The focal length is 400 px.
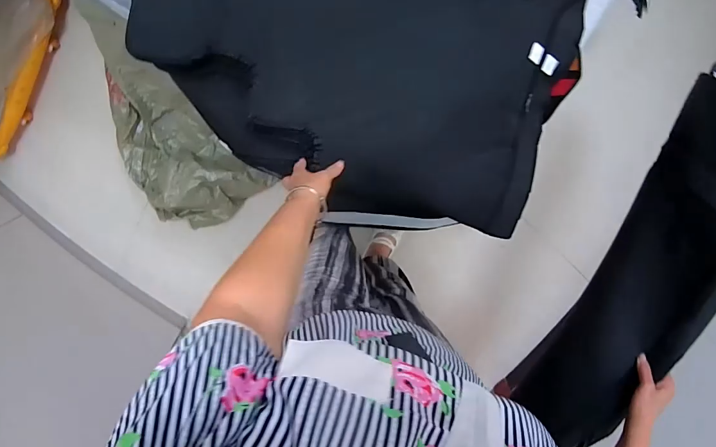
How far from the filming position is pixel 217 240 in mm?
1226

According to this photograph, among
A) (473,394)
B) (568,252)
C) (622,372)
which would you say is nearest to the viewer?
(473,394)

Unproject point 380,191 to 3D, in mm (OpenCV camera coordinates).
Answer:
(39, -54, 667)

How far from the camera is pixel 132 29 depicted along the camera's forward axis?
52.6cm

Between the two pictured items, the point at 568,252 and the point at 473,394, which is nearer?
the point at 473,394

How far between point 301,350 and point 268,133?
51.3 centimetres

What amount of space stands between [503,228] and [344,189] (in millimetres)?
364

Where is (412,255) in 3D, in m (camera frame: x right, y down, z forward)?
(0.185, 0.108, 1.331)

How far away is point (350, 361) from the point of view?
27.1 centimetres

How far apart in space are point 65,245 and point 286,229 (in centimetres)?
132.1

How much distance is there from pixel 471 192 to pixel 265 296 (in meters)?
0.456

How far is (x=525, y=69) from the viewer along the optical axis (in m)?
0.648

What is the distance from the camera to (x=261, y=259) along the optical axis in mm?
418

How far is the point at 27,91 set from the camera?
94.8 cm

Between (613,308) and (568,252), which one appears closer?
(613,308)

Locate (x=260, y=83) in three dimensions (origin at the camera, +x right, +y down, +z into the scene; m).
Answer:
(-0.166, -0.245, 0.640)

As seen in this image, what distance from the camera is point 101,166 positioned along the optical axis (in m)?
1.135

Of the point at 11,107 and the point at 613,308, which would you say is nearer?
the point at 613,308

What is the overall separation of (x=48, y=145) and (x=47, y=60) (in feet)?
1.089

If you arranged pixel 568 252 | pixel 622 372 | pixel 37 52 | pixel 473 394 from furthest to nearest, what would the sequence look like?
1. pixel 568 252
2. pixel 37 52
3. pixel 622 372
4. pixel 473 394

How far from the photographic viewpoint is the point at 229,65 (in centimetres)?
64.6

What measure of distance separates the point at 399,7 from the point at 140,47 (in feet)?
1.460

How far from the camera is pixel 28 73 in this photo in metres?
0.914
